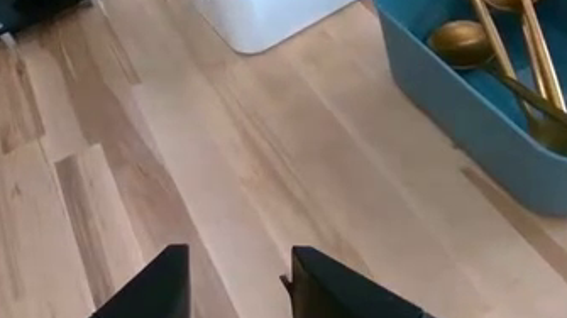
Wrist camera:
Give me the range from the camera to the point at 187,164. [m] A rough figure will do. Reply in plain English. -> Estimated at 0.43 meters.
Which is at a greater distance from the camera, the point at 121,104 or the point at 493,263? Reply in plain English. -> It's the point at 121,104.
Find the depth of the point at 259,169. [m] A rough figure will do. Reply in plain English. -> Depth: 0.42 meters.
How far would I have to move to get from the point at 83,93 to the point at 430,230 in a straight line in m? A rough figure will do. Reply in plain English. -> That's roughly 0.33 meters.
